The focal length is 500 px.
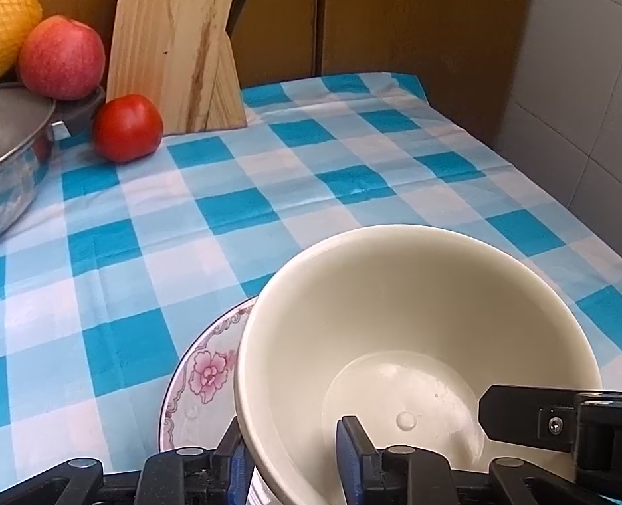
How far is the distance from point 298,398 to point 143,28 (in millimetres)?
421

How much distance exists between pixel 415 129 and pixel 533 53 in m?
0.371

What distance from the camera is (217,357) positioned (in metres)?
0.234

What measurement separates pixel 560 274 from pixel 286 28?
17.15 inches

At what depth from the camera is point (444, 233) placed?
6.70 inches

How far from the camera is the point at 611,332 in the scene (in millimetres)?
322

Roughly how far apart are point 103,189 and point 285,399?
0.355m

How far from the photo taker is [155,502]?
75mm

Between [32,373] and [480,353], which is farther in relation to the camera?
[32,373]

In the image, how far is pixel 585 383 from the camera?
136mm

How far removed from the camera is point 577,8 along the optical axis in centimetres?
61.6

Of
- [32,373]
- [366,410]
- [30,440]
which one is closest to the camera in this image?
[366,410]

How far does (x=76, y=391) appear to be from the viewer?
0.262 m

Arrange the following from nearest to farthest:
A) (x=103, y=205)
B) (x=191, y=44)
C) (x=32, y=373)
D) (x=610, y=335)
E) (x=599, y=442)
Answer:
(x=599, y=442)
(x=32, y=373)
(x=610, y=335)
(x=103, y=205)
(x=191, y=44)

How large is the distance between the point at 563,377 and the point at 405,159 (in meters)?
0.375

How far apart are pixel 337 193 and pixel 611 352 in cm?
26.2

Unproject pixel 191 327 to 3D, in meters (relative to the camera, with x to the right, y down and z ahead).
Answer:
(-0.076, 0.047, 0.307)

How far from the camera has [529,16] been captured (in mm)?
711

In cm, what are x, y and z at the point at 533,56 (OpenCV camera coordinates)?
(37.2, -34.0, 73.6)

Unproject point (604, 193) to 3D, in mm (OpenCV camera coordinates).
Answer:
(454, -105, 674)

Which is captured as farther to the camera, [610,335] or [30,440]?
[610,335]

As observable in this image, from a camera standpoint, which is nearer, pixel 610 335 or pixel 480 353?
pixel 480 353

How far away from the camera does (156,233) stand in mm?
380
